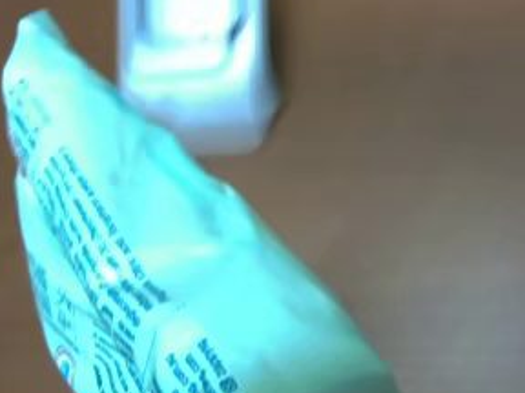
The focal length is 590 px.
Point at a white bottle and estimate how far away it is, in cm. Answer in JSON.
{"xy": [195, 73], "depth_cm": 36.1}
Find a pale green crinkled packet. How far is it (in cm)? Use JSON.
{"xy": [212, 352], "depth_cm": 7.6}
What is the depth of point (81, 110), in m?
0.091
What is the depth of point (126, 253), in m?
0.084
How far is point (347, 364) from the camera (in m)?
0.077
